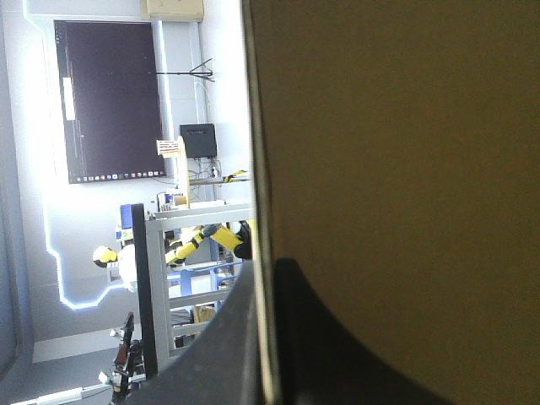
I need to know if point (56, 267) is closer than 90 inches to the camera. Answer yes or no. no
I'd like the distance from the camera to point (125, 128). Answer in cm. I'd say 527.3 centimeters.
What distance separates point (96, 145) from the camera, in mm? It's about 5167 millimeters away.
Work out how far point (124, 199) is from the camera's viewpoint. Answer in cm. Maybe 529.1 centimeters.
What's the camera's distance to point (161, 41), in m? Looks like 5.453 meters.
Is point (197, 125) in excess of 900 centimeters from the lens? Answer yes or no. no
